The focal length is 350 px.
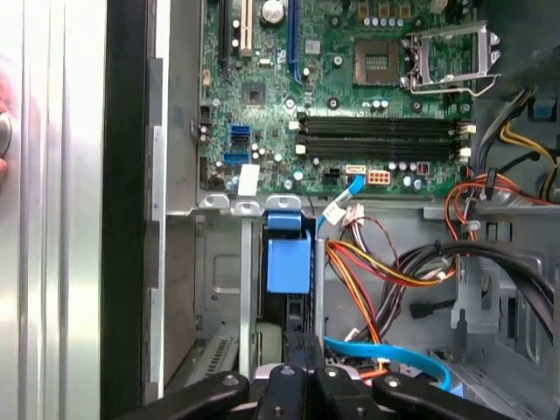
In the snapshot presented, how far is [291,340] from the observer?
0.157 meters

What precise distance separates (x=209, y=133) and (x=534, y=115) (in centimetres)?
30.0

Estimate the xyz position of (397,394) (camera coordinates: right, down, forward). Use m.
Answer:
(0.036, 0.054, 0.104)

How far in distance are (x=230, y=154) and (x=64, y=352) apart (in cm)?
25.2

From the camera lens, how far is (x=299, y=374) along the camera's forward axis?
0.114m

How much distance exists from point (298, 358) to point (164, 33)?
0.157 meters

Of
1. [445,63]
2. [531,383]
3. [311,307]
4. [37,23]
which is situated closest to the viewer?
[311,307]

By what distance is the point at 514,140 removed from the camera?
0.271 meters

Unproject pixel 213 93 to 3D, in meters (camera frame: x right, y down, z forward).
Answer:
(-0.059, -0.109, 0.311)

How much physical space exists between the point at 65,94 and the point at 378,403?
372 millimetres

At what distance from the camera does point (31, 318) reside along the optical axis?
0.333 m

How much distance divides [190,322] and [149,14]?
0.236 meters

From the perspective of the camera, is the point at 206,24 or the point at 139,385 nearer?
the point at 139,385

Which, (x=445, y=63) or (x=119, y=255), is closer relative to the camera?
(x=119, y=255)

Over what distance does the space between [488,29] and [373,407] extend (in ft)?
1.092

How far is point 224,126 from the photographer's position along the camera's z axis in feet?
1.020

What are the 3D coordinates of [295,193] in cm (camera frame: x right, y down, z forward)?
(1.4, -1.9, 31.7)

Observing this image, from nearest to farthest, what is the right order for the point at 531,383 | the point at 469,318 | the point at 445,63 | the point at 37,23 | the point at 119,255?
1. the point at 119,255
2. the point at 531,383
3. the point at 469,318
4. the point at 445,63
5. the point at 37,23

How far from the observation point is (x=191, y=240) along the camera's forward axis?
0.309 meters

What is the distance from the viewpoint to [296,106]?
311mm

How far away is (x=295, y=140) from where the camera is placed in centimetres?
29.4

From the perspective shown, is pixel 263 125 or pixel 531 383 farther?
pixel 263 125

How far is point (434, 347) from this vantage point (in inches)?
12.83
